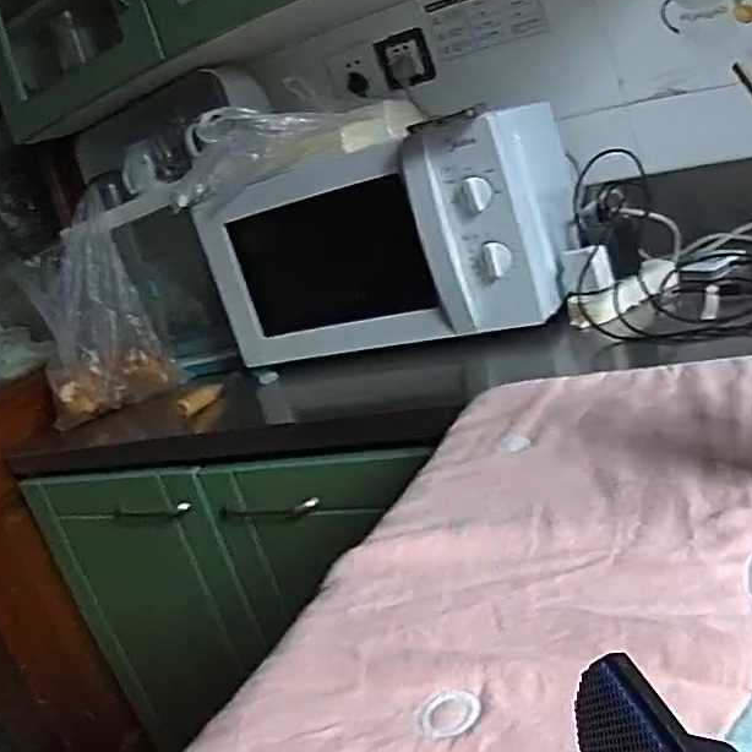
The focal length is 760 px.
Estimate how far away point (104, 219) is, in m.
1.16
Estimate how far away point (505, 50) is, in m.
0.98
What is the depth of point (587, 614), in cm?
32.1
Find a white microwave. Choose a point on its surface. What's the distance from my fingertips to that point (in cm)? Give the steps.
Where the fingertips would meet: pixel (272, 643), depth: about 13.1 cm
White microwave: pixel (439, 232), depth: about 78.9 cm
Forward = object depth - fingertip depth = 78.9 - 13.1 = 65.8 cm
Right of the fingertips: about 18.0 cm
Down from the fingertips: about -26.8 cm
Straight-line distance = sqrt(forward^2 + right^2 + down^2) = sqrt(65.8^2 + 18.0^2 + (-26.8)^2) = 73.3 cm
